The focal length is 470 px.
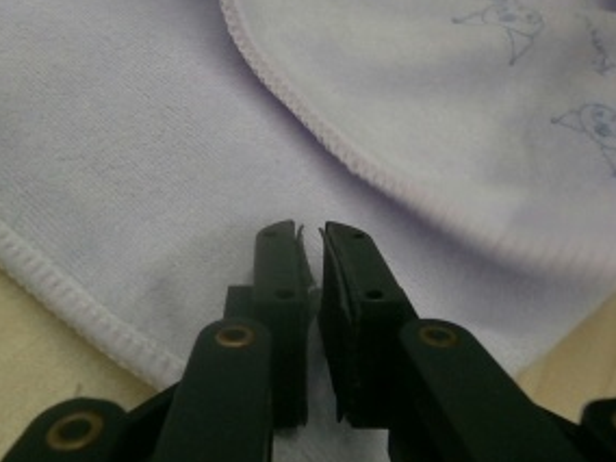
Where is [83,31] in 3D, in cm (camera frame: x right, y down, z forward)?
(-6.0, -5.3, 12.0)

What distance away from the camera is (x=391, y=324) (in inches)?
2.96

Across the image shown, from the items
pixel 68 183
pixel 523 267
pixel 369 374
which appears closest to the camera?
pixel 369 374

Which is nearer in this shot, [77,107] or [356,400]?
[356,400]

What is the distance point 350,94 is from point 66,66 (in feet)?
0.273

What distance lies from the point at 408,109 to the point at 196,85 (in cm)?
7.0

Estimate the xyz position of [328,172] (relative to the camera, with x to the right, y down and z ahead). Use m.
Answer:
(0.005, -0.016, 0.132)

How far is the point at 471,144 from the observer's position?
0.159 meters

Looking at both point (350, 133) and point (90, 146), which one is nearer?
point (90, 146)

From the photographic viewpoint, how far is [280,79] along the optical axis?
0.140 meters

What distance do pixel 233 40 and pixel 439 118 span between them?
73 mm

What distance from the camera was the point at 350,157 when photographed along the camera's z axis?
5.16 inches

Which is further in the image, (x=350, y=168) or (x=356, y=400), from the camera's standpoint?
(x=350, y=168)

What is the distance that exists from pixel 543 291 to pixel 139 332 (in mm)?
103

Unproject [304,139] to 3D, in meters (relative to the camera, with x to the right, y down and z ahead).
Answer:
(-0.001, -0.026, 0.136)

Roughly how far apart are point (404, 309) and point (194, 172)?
6.2 cm

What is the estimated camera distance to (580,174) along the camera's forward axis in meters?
0.169

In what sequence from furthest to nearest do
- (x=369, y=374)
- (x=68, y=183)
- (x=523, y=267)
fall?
(x=523, y=267), (x=68, y=183), (x=369, y=374)

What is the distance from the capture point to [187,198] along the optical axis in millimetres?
107

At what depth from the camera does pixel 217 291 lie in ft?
0.317

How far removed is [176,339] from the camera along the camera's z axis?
3.49 inches

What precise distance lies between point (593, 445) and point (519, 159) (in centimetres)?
12.2

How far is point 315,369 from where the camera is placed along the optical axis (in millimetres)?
91
